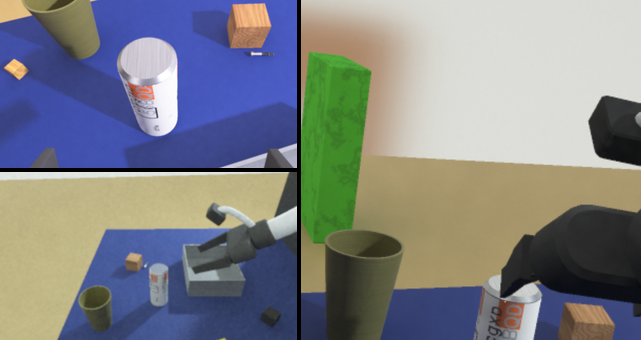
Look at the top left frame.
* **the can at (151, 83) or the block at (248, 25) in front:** The can.
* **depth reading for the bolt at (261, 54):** 34.4 centimetres.
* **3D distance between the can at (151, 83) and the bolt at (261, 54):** 23.1 centimetres.
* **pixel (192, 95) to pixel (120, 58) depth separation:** 12.3 centimetres.
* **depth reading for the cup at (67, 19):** 30.1 centimetres.
